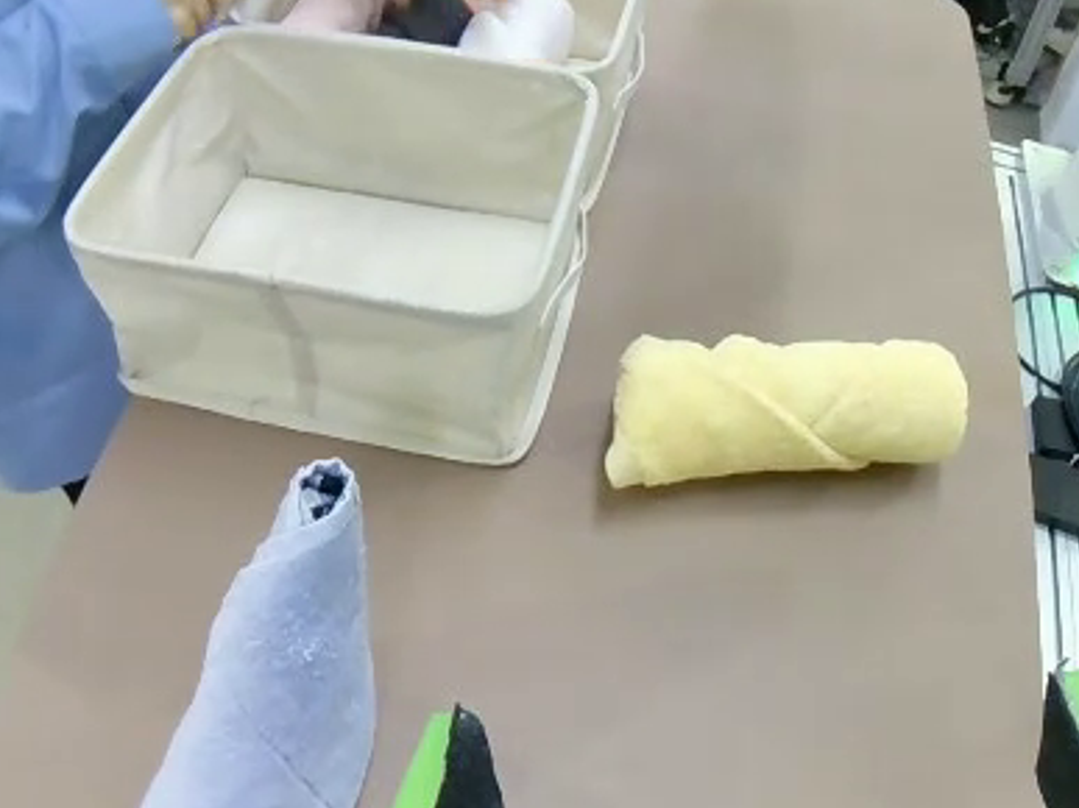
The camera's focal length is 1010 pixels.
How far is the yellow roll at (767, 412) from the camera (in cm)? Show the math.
True size ≈ 21.4 cm
Edge pixels: (617, 412), (966, 412)
Apparent size = 966 - 617 = 349 px
Depth = focal length × true size / apparent size = 1010 × 21.4 / 349 = 61.9 cm
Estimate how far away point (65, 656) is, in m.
0.487
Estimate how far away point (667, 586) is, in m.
0.578
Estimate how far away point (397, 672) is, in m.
0.522
